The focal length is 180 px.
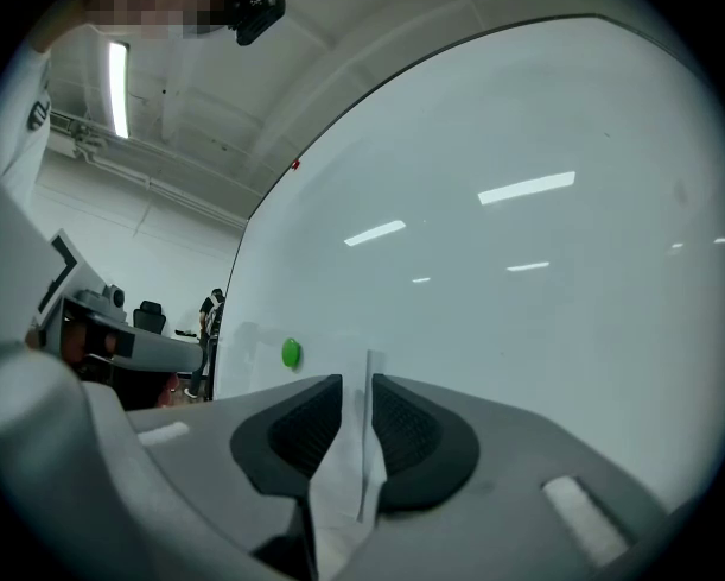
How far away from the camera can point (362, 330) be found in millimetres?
122

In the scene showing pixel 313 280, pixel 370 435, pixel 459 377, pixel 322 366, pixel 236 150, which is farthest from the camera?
pixel 236 150

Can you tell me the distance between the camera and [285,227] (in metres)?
0.286

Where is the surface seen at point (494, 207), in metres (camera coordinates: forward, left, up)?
(0.080, -0.072, 0.045)

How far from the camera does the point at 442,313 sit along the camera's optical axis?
0.090 m

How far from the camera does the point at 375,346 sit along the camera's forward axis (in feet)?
0.367

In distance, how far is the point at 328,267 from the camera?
0.168 metres

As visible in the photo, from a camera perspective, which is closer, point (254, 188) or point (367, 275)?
point (367, 275)

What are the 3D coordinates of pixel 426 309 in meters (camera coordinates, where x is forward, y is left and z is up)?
(0.096, -0.035, -0.011)

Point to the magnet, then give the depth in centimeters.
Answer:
(290, 353), 16.9 centimeters

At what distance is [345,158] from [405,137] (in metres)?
0.097

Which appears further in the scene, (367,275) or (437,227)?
(367,275)

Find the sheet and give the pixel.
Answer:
(364, 458)

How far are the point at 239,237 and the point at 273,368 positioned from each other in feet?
11.173

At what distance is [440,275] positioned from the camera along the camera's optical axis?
0.310ft

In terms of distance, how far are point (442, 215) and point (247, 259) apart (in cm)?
52.4

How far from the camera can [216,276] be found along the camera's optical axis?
2.425 metres

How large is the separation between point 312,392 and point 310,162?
1.291 feet

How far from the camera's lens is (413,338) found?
9.7 centimetres
